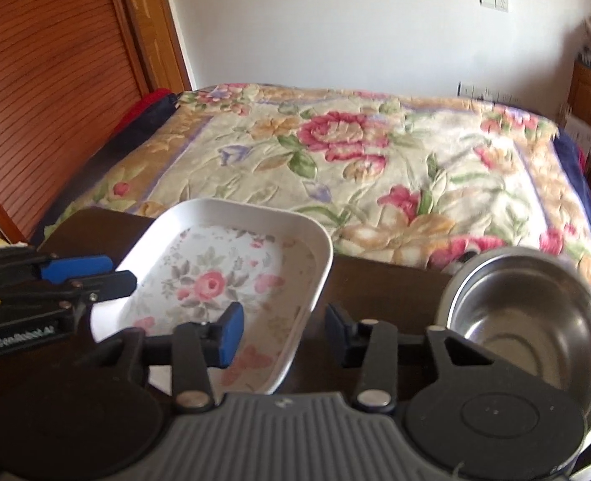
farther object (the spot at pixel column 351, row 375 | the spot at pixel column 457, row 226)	the spot at pixel column 457, row 226
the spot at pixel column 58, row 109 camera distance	63.7 centimeters
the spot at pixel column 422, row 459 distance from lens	4.0 centimeters
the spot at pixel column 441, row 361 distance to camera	6.9 centimeters
